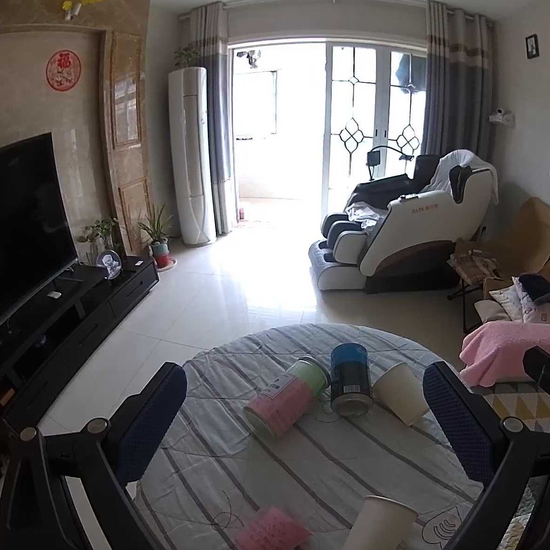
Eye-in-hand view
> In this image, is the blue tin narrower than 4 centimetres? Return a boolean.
false
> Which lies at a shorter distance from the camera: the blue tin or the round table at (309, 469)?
the round table
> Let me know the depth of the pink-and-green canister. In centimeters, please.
approx. 37.8 centimetres
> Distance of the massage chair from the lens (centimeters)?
approx. 169.9 centimetres
